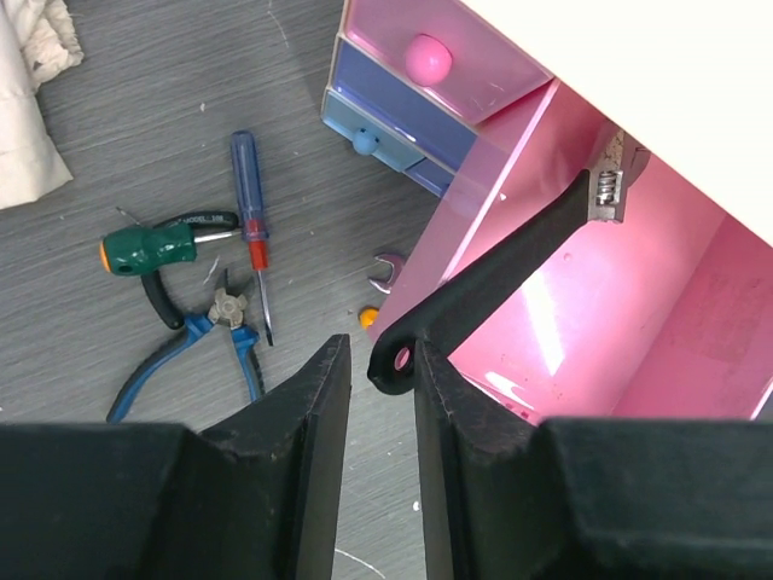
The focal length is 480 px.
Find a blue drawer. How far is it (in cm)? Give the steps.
Position in the image: (342, 117)
Edges: (324, 106), (409, 165)
Size in the image = √((409 − 324)² + (165 − 106)²) = 103 px
Real size ≈ 7.4 cm
Distance = focal length × real size / size in the image = 480 × 7.4 / 103 = 34.5 cm
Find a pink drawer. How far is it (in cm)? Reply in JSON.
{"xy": [489, 75], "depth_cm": 18.1}
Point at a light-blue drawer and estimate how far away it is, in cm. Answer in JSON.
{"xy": [430, 178], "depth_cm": 37.0}
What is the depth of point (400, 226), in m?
0.394
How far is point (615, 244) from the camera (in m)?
0.248
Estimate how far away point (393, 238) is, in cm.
39.4
